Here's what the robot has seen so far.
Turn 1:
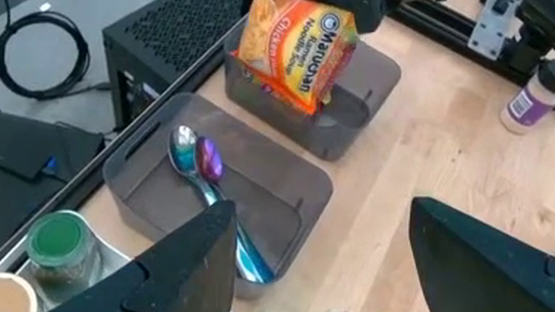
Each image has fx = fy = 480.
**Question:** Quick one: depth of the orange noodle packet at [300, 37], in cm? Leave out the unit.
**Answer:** 50.0

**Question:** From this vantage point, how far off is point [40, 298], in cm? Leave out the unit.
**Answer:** 36.1

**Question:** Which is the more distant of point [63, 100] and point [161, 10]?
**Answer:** point [63, 100]

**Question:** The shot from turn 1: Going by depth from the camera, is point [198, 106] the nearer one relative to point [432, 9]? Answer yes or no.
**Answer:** Yes.

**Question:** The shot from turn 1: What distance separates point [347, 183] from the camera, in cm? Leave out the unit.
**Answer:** 57.8

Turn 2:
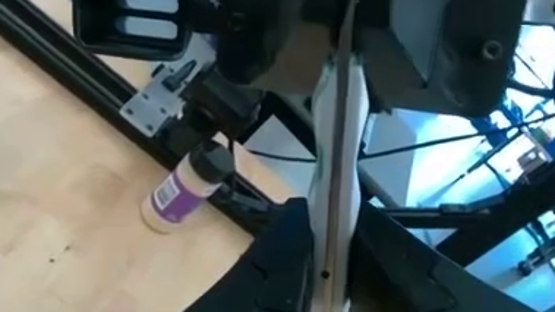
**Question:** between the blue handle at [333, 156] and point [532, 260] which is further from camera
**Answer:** point [532, 260]

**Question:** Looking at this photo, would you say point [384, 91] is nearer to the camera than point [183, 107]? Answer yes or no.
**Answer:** Yes.

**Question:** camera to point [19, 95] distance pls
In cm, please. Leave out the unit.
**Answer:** 50.5

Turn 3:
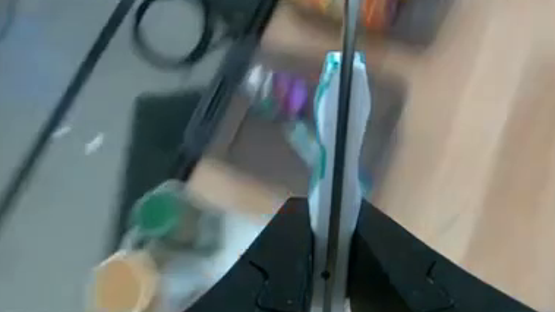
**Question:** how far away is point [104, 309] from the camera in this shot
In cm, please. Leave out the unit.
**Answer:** 39.5

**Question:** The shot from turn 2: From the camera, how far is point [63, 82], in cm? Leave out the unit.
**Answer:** 56.6

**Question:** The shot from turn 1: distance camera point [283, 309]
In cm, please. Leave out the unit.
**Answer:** 48.2

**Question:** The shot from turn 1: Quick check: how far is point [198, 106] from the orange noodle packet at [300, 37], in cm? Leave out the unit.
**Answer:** 13.3

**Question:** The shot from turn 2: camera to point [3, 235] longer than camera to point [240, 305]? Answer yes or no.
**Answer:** Yes.

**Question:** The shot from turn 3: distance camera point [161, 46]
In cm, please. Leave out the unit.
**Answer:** 172.9

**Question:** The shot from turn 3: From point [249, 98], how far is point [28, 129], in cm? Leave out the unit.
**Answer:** 158.5

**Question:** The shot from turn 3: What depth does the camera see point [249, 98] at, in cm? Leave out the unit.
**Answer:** 52.8

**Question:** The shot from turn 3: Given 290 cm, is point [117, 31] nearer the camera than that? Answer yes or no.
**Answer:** Yes.

